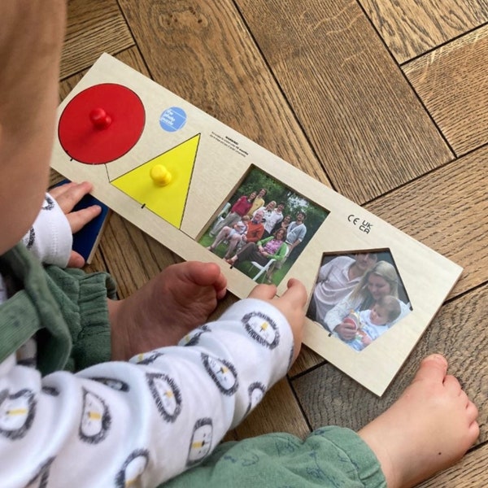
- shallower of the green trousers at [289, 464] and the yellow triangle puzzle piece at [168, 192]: The green trousers
